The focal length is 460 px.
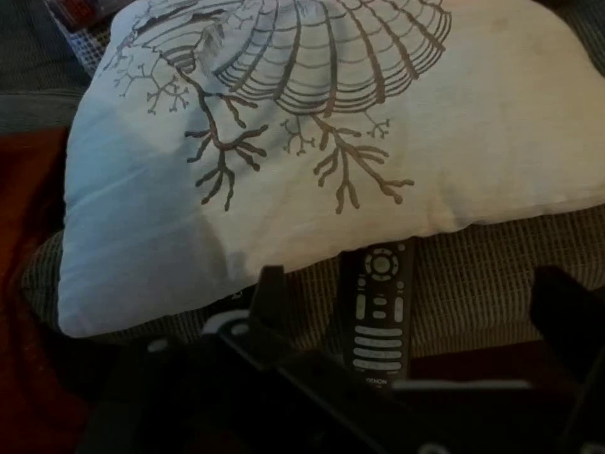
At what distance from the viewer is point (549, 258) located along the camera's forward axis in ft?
1.14

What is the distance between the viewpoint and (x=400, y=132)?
29.3 cm

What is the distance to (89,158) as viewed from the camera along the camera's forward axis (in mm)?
334

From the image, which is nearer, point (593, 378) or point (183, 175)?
point (593, 378)

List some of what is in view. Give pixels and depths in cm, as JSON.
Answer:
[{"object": "remote", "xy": [381, 315], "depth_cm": 34.6}]

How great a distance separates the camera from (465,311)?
371 millimetres

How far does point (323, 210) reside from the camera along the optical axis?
0.966 ft

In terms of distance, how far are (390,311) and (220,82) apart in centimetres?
20.5

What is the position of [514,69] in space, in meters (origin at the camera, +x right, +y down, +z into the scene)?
(0.140, -0.104, 0.300)

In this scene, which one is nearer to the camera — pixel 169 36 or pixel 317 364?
pixel 317 364

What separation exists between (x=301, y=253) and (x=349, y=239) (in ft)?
0.11

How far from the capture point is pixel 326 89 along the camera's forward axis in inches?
12.03

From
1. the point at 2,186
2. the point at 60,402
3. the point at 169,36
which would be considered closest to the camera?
the point at 169,36

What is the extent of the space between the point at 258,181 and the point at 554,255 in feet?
0.76

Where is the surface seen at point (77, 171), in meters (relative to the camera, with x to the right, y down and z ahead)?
(-0.158, -0.039, 0.335)

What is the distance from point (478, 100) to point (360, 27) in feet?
0.32

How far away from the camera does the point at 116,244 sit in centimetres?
30.5

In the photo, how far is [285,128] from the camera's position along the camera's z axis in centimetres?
30.2
